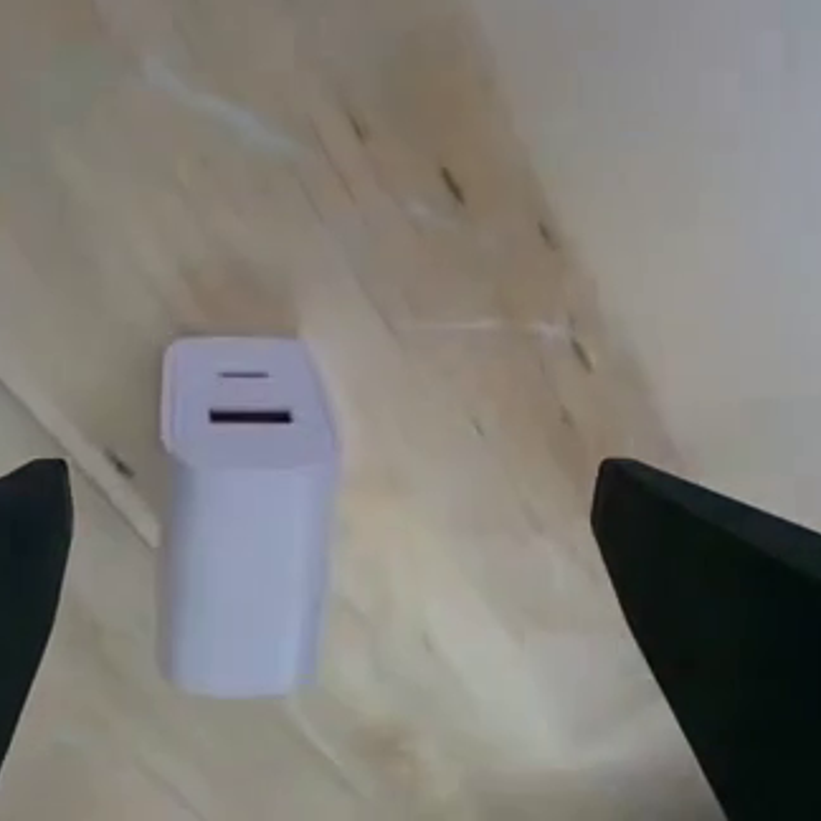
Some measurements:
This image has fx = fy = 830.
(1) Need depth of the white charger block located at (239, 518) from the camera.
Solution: 0.12 meters
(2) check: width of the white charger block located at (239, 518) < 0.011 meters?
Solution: no
